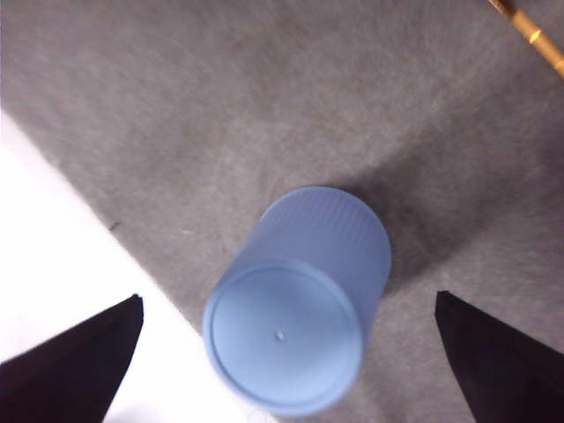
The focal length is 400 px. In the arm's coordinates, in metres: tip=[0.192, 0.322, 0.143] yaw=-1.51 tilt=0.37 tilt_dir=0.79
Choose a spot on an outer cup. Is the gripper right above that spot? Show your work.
Outer cup: at (293, 306)
Spot straight below the gripper: (295, 301)
Error right in the image ≈ -0.001 m
Error up in the image ≈ -0.002 m
Image right, in the arm's axes = (cos(yaw), sin(yaw)) = (cos(-1.51), sin(-1.51)) = (0.061, -0.998)
Image up, in the arm's axes = (-sin(yaw), cos(yaw)) = (0.998, 0.061)
Move = error right * image right + error up * image up = -0.001 * (0.061, -0.998) + (-0.002) * (0.998, 0.061) = (-0.002, 0.001) m
Target = tip + move = (0.192, 0.322) + (-0.002, 0.001) = (0.190, 0.323) m
Length of the move = sqrt((-0.002)^2 + 0.001^2) = 0.002 m
Lined up (within 0.02 m)? 0.002 < 0.02, so yes
